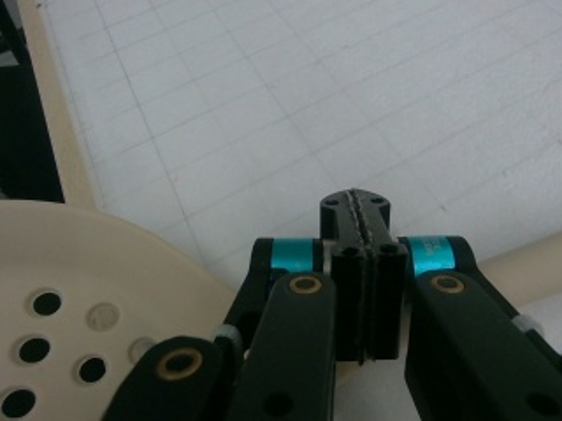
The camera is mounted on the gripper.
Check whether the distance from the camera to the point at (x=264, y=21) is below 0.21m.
yep

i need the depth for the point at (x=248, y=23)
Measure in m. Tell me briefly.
0.172m, roughly.

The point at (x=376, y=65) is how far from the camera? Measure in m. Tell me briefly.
0.145m.

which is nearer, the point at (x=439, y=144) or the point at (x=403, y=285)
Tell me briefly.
The nearer one is the point at (x=403, y=285).

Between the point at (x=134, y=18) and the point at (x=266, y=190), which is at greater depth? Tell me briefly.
The point at (x=134, y=18) lies farther out.

